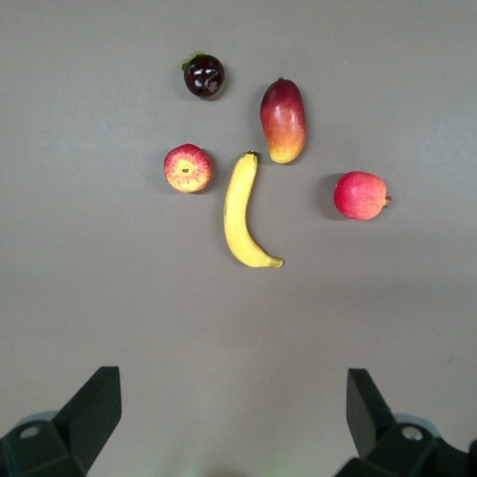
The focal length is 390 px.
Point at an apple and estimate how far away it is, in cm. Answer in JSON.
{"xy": [187, 163], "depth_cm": 56.8}
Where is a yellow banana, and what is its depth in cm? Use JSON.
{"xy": [241, 245], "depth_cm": 61.4}
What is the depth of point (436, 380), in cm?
67.8
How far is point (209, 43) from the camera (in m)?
0.60
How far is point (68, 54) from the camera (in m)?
0.60
